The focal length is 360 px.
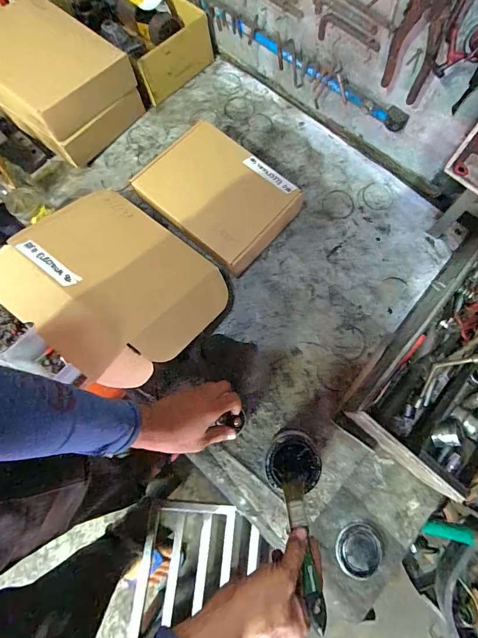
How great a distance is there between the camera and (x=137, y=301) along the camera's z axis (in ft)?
1.958

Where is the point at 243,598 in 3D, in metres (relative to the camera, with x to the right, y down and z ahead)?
(0.011, 0.281, 0.394)

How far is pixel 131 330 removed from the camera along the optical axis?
0.581m

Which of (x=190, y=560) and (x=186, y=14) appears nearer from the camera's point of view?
(x=186, y=14)

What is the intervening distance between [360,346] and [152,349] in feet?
1.228

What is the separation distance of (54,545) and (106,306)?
991mm

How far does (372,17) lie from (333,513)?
81.2 cm

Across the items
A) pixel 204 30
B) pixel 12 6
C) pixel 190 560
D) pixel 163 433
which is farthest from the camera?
pixel 190 560

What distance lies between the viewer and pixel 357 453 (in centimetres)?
63.5

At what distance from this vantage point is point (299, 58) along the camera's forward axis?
0.672 meters

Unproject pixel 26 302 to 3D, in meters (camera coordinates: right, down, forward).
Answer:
(-0.315, -0.030, 0.605)

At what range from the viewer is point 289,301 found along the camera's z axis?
705 mm

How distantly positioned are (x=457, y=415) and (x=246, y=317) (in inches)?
15.69

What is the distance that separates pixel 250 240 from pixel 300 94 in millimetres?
372

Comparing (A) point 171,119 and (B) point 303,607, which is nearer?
(B) point 303,607

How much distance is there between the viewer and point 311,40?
62.1 centimetres

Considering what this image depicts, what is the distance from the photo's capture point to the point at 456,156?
17.66 inches

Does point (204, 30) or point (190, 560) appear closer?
point (204, 30)

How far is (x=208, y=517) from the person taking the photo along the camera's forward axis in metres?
0.974

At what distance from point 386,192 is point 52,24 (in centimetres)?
82.0

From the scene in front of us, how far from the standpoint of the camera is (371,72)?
0.577 m

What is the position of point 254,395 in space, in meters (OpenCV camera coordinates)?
(0.037, 0.135, 0.679)

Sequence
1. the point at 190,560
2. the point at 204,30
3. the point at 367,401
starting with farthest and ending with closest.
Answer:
the point at 190,560
the point at 204,30
the point at 367,401
